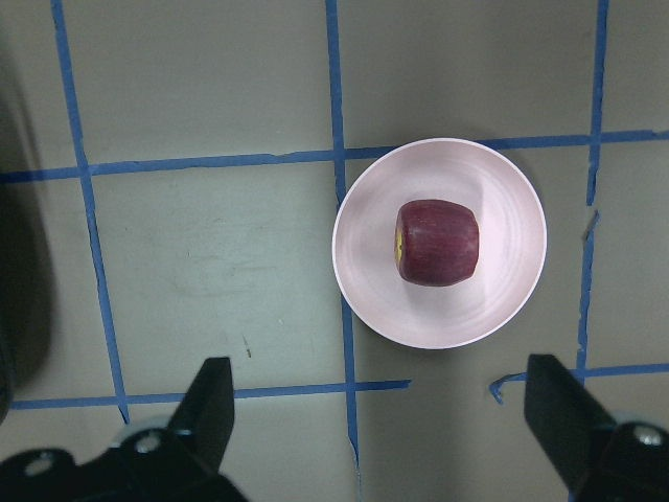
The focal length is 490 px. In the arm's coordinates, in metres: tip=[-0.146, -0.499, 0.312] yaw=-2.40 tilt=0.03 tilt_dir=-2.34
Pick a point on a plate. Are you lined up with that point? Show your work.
Plate: pixel (458, 172)
Going straight down, the gripper lands at: (353, 223)
Error right in the image ≈ 0.098 m
Error up in the image ≈ 0.046 m
Image right, in the arm's axes = (cos(yaw), sin(yaw)) = (cos(-2.40), sin(-2.40)) = (-0.737, -0.675)
Image up, in the arm's axes = (-sin(yaw), cos(yaw)) = (0.675, -0.737)
Move = error right × image right + error up × image up = 0.098 × (-0.737, -0.675) + 0.046 × (0.675, -0.737) = (-0.041, -0.100) m
Goal = tip + move = (-0.146, -0.499) + (-0.041, -0.100) = (-0.187, -0.599) m
Length of the move = √((-0.041)² + (-0.100)²) = 0.108 m
Lined up (within 0.02 m)? 0.108 ≥ 0.02, so no
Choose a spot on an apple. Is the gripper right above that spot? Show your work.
Apple: pixel (435, 230)
Going straight down, the gripper lands at: (353, 223)
Error right in the image ≈ 0.064 m
Error up in the image ≈ 0.004 m
Image right, in the arm's axes = (cos(yaw), sin(yaw)) = (cos(-2.40), sin(-2.40)) = (-0.737, -0.675)
Image up, in the arm's axes = (-sin(yaw), cos(yaw)) = (0.675, -0.737)
Move = error right × image right + error up × image up = 0.064 × (-0.737, -0.675) + 0.004 × (0.675, -0.737) = (-0.044, -0.046) m
Goal = tip + move = (-0.146, -0.499) + (-0.044, -0.046) = (-0.190, -0.545) m
Length of the move = √((-0.044)² + (-0.046)²) = 0.064 m
Lined up (within 0.02 m)? 0.064 ≥ 0.02, so no
